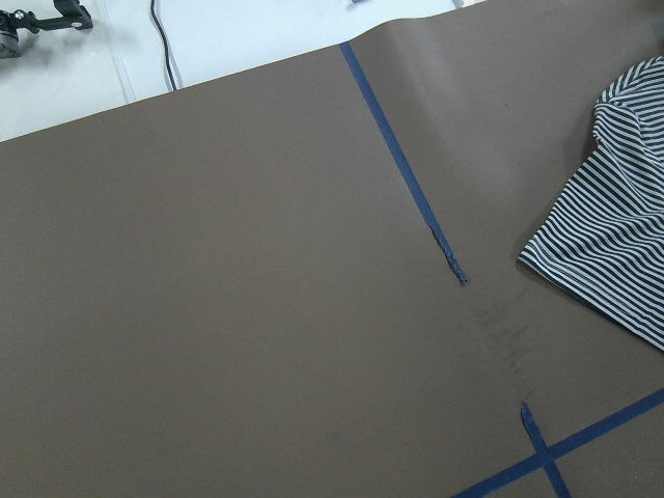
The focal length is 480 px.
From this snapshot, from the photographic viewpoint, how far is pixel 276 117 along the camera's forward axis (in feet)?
1.430

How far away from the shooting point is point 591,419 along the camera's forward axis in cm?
38.4

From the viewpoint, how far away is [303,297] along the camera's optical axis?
0.392m

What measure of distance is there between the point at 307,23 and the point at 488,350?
0.436 m

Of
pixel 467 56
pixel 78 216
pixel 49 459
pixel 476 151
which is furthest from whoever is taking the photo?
pixel 467 56

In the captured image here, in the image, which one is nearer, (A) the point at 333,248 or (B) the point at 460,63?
(A) the point at 333,248

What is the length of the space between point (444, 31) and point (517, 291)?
0.266 metres

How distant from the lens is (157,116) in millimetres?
426

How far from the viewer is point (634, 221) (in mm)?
434

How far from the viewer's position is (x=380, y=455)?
0.363m

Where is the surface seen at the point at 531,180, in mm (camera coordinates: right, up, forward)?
(183, 66, 443)

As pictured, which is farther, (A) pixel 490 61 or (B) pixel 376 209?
(A) pixel 490 61

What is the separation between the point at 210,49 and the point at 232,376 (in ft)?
1.273

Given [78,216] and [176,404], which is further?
[78,216]

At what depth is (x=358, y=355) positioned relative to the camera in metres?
0.383

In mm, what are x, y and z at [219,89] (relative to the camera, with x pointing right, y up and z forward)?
(-103, 148, 439)

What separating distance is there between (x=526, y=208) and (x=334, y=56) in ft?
0.747

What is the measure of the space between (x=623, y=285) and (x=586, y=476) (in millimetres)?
163

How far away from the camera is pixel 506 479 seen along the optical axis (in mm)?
366

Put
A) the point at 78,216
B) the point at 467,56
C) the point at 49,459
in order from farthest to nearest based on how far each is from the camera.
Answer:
the point at 467,56
the point at 78,216
the point at 49,459

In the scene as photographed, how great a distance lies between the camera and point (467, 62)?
47.2cm

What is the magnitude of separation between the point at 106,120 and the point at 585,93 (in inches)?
17.84

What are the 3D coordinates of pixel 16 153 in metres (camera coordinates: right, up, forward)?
(-0.267, 0.083, 0.406)
